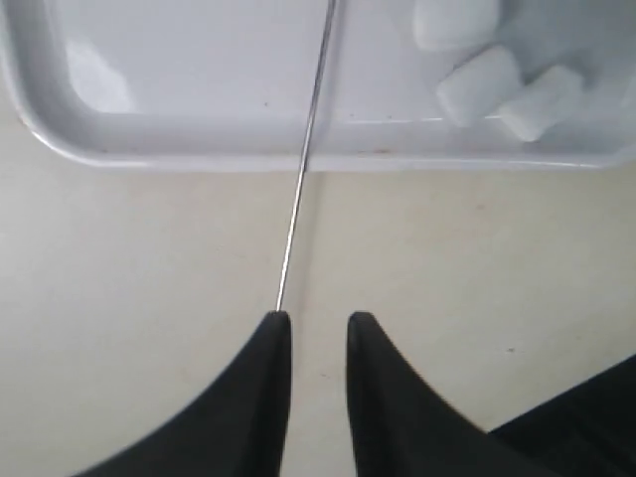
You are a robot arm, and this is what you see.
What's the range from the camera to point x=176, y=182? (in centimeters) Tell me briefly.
20.6 centimeters, roughly.
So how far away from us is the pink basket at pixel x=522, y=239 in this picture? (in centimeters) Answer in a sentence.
This photo doesn't show any pink basket.
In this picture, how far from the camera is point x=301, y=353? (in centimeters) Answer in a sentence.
I'd say 25.3 centimeters.
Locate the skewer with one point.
x=303, y=168
